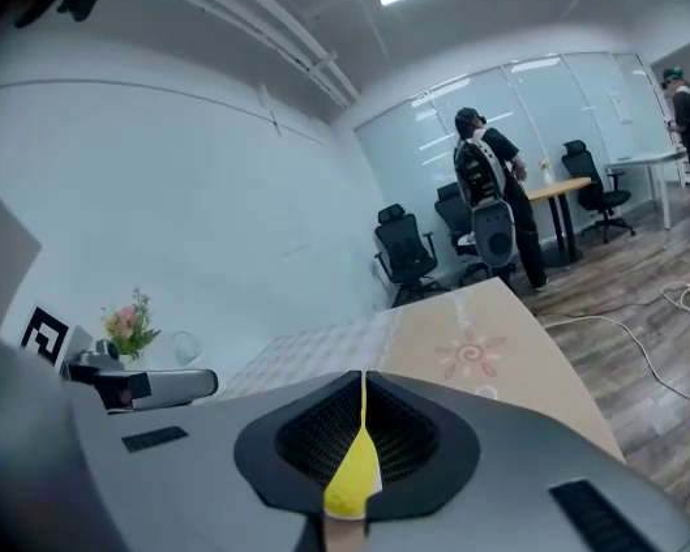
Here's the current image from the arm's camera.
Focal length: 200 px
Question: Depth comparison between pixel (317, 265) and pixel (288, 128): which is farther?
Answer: pixel (288, 128)

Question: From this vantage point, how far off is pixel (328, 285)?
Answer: around 136 centimetres

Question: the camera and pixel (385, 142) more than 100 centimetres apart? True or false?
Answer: true

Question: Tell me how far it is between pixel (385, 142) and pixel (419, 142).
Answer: around 44 centimetres

